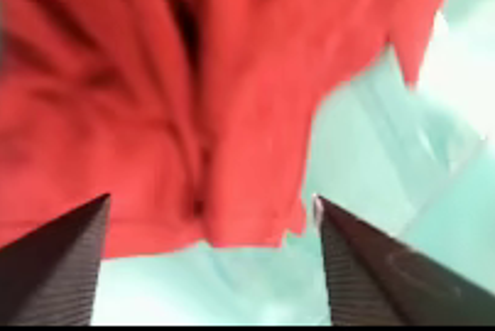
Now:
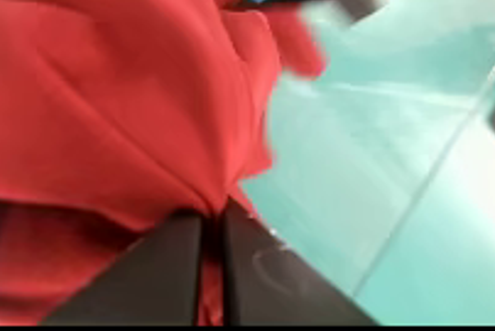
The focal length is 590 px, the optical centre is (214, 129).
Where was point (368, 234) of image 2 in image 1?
[425, 167]
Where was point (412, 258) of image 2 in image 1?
[459, 196]
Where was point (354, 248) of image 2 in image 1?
[407, 183]
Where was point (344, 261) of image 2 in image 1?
[393, 197]
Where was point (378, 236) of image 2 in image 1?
[434, 171]
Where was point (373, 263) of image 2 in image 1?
[421, 200]
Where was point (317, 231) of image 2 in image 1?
[375, 162]
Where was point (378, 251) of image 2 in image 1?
[429, 187]
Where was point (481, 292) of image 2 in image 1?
out of view
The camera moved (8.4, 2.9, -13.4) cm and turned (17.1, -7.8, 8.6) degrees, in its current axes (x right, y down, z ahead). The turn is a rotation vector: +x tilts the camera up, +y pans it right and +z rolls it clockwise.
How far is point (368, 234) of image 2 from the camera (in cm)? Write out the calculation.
In image 1: (425, 167)
Lens distortion: small
Corrected for the turn = (425, 167) rotated by (-17.1, 7.8, -8.6) degrees = (556, 317)
Shift in x = 556 - 368 = 188 px
Pixels from centre = 556 - 214 = 342 px
Depth = (focal length * move right - pixels from centre * move ahead) / shift = (590 * 8.4 - 342 * (-13.4)) / 188 = (4956 - (-4582.8)) / 188 = 9538.8 / 188 = 50.7 cm
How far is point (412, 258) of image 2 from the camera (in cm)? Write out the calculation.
In image 1: (459, 196)
Lens distortion: small
Corrected for the turn = (459, 196) rotated by (-17.1, 7.8, -8.6) degrees = (607, 347)
Shift in x = 607 - 412 = 195 px
Pixels from centre = 607 - 214 = 393 px
Depth = (focal length * move right - pixels from centre * move ahead) / shift = (590 * 8.4 - 393 * (-13.4)) / 195 = (4956 - (-5266.2)) / 195 = 10222.2 / 195 = 52.4 cm
